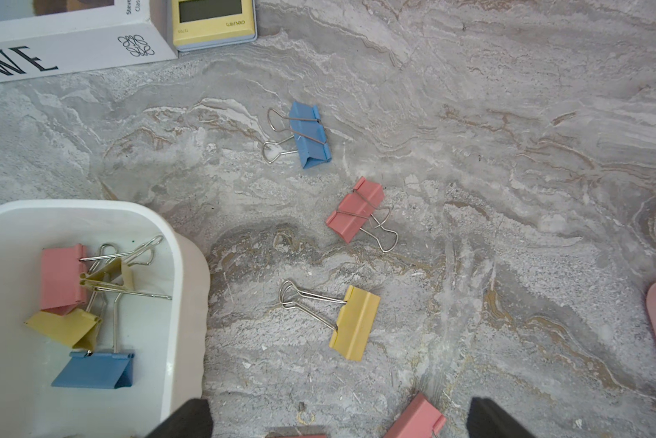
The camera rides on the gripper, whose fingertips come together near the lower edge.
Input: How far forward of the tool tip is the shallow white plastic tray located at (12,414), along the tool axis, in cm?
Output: 7.9 cm
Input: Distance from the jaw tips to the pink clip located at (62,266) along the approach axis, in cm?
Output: 13.7 cm
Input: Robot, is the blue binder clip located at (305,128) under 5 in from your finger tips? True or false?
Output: false
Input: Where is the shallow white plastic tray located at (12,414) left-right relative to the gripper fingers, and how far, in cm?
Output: 25.6 cm left
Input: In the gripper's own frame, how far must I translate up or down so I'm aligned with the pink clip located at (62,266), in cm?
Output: 2.6 cm down
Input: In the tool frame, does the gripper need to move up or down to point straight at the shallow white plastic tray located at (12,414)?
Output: down
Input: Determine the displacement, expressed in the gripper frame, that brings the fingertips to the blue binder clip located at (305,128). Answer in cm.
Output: 3.4 cm left, 6.6 cm up, 20.4 cm forward
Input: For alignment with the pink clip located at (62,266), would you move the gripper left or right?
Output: left
